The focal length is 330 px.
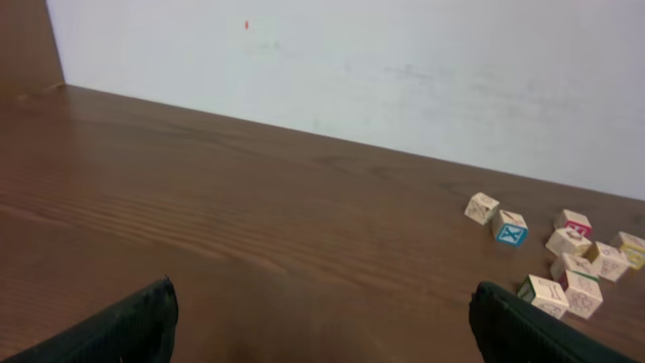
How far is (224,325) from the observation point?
263 mm

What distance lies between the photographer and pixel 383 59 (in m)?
0.543

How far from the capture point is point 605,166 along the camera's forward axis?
1.943 ft

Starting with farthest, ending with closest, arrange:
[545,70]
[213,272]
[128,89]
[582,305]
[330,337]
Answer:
1. [128,89]
2. [545,70]
3. [582,305]
4. [213,272]
5. [330,337]

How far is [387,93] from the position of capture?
57.0 cm

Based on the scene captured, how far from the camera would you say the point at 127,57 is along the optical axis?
0.592m

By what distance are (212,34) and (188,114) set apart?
147mm

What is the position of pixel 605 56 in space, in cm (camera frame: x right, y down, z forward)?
(43.8, -19.6, 50.6)

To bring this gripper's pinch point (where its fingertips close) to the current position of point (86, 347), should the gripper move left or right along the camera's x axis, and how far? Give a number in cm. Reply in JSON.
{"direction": "left", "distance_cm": 4.4}

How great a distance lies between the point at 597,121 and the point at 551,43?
16.7 centimetres

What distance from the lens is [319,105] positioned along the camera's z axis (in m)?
0.595

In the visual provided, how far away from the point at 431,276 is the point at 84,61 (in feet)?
2.295

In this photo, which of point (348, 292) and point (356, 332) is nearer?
point (356, 332)

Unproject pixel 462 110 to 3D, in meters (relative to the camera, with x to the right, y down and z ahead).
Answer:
(0.240, -0.126, 0.570)

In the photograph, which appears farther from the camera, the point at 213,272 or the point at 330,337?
the point at 213,272

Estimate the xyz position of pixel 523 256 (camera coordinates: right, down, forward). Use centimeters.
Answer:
(24.9, 9.3, 40.6)

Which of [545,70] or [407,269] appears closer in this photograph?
[407,269]

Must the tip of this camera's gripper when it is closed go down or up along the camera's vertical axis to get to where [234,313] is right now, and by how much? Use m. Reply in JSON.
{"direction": "down", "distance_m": 0.076}

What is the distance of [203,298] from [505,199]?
1.550 ft

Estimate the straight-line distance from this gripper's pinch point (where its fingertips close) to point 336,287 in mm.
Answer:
230

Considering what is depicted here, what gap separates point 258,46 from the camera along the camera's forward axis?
0.556m

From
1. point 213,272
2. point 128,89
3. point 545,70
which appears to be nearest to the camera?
point 213,272

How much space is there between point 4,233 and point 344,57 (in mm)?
487

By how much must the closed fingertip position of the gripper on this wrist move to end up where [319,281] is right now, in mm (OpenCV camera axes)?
(-4, 63, 223)

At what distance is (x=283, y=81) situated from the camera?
22.85 inches

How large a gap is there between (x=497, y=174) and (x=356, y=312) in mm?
443

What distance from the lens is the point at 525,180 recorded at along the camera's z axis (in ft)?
1.974
